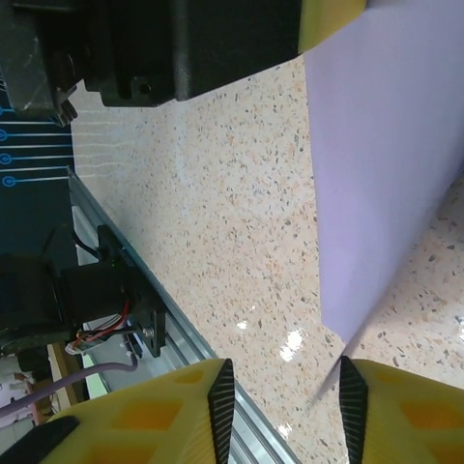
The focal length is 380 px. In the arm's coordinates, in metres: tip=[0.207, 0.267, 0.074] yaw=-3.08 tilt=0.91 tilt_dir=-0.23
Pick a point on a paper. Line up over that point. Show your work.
Paper: pixel (401, 82)
Where the gripper would land: (435, 304)
Error right in the image ≈ -0.017 m
Error up in the image ≈ 0.076 m
Image right, in the arm's axes = (cos(yaw), sin(yaw)) = (cos(-3.08), sin(-3.08)) = (-0.998, -0.062)
Image up, in the arm's axes = (-sin(yaw), cos(yaw)) = (0.062, -0.998)
Move = error right * image right + error up * image up = -0.017 * (-0.998, -0.062) + 0.076 * (0.062, -0.998) = (0.022, -0.075) m
Target = tip + move = (0.207, 0.267) + (0.022, -0.075) = (0.229, 0.192) m
Length of the move = sqrt(0.022^2 + (-0.075)^2) = 0.078 m
Lined up before moving (within 0.02 m)? 0.078 >= 0.02, so no
